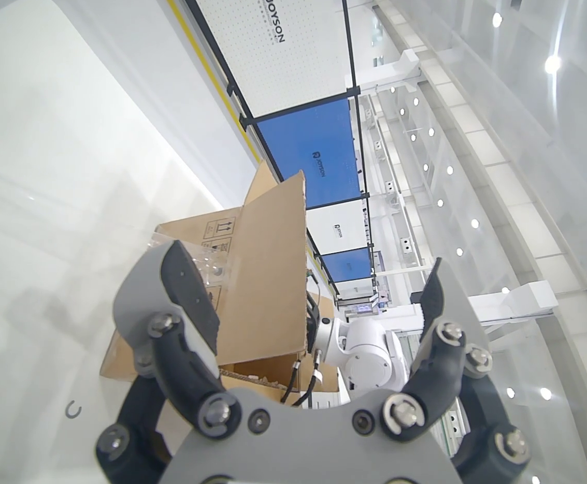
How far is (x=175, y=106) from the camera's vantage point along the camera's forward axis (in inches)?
60.96

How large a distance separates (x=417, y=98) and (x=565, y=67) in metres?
3.674

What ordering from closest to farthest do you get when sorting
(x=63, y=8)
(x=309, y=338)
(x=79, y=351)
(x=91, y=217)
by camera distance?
1. (x=79, y=351)
2. (x=91, y=217)
3. (x=309, y=338)
4. (x=63, y=8)

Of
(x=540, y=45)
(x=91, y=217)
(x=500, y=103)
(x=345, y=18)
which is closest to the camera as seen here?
(x=91, y=217)

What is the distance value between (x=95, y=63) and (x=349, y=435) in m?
0.530

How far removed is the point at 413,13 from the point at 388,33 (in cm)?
74.7

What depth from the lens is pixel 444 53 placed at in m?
5.493

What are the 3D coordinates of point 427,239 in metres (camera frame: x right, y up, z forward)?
(3.663, 0.074, 6.511)

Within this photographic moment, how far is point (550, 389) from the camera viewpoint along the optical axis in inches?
149.05

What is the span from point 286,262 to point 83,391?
280 millimetres

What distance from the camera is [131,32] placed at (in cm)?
127.1

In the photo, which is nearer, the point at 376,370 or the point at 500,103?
the point at 376,370

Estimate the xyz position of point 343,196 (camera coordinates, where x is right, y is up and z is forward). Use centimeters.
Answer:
(67.3, 60.8, 331.4)

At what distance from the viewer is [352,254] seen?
4480mm

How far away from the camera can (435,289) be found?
3.89 inches

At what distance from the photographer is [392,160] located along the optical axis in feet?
23.293

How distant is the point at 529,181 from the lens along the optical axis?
4.192 metres

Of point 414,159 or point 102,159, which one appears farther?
point 414,159

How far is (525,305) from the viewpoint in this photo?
3.898 meters

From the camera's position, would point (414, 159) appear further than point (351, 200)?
Yes

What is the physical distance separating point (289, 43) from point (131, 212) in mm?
2172

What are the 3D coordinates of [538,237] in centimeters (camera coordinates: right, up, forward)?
(441.6, 9.1, 399.7)

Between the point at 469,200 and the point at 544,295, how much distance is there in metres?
2.512
